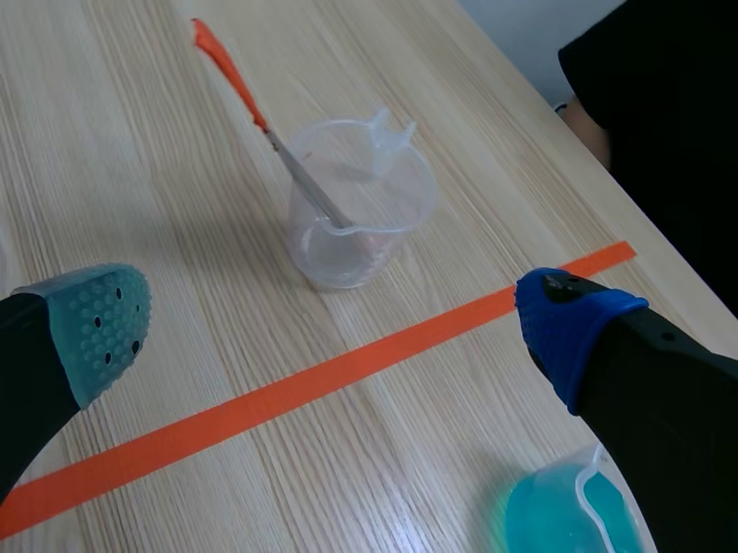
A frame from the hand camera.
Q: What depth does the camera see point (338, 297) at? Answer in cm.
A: About 32.6 centimetres.
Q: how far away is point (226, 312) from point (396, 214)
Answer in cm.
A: About 16.5 centimetres.
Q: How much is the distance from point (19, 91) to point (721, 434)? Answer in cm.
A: About 44.7 centimetres.
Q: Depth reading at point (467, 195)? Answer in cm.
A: About 42.8 centimetres.
